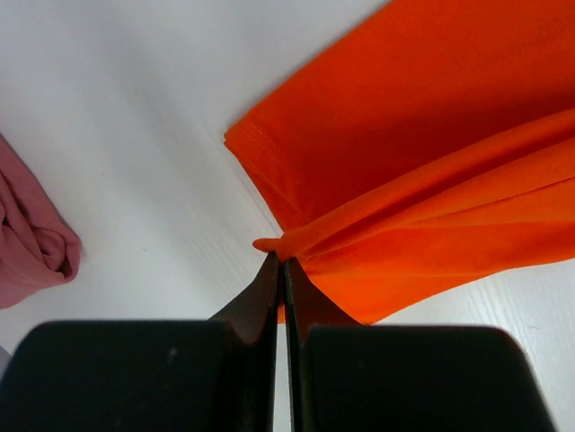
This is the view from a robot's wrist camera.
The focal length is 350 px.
(1) From the camera, how far is the spot at <14, 122>?
Solution: 9.0 in
(2) Next: the spot at <228, 258> or the spot at <321, 364>, which is closer to the camera?
Solution: the spot at <321, 364>
(3) Looking at this photo, would you say the spot at <145, 301> is nearer to the camera than the spot at <419, 161>? Write 1 for yes and 0 for no.
Solution: 0
(4) Give the depth of the spot at <189, 37> relative to the camera.
Solution: 7.6 in
(5) Between the spot at <228, 258> and the spot at <14, 122>, how far is it?
Solution: 6.6 in
(6) Find the distance between the spot at <259, 195> and the camera.
Solution: 9.1 in
(7) How far off is the spot at <321, 364> from the spot at <259, 195>?
Solution: 7.9 in
